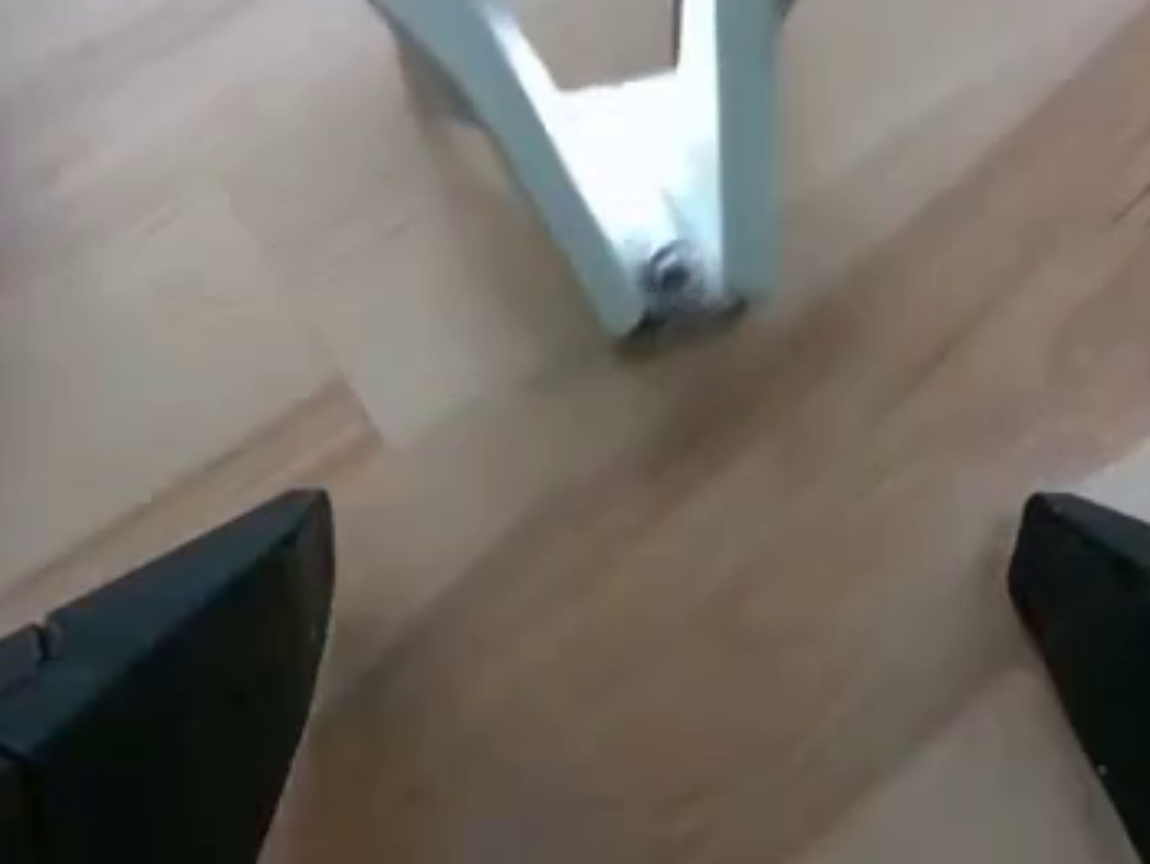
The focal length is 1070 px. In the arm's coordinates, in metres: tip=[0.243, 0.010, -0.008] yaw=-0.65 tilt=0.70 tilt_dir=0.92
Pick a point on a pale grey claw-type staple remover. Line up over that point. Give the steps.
Pale grey claw-type staple remover: at (642, 159)
Where the gripper would land: (677, 556)
Gap right in the image ≈ -0.003 m
Gap up in the image ≈ 0.038 m
Image right, in the arm's axes = (cos(yaw), sin(yaw)) = (cos(-0.65), sin(-0.65)) = (0.796, -0.605)
Image up, in the arm's axes = (-sin(yaw), cos(yaw)) = (0.605, 0.796)
Move = gap right * image right + gap up * image up = -0.003 * (0.796, -0.605) + 0.038 * (0.605, 0.796) = (0.021, 0.032) m
Target = tip + move = (0.243, 0.010) + (0.021, 0.032) = (0.264, 0.042) m
Distance to move = sqrt(0.021^2 + 0.032^2) = 0.038 m
Lined up before moving (within 0.02 m)? 0.038 >= 0.02, so no
